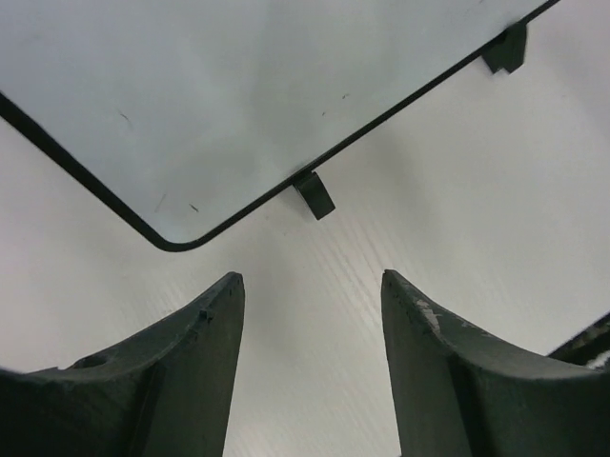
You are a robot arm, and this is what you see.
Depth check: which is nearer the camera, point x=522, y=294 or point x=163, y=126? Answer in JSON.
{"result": "point x=163, y=126"}

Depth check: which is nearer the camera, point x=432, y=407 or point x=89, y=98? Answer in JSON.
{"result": "point x=432, y=407"}

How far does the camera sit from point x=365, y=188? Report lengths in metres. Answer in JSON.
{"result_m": 0.254}

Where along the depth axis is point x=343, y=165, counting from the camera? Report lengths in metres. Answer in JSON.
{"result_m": 0.254}

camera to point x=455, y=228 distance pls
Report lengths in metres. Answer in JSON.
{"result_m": 0.259}

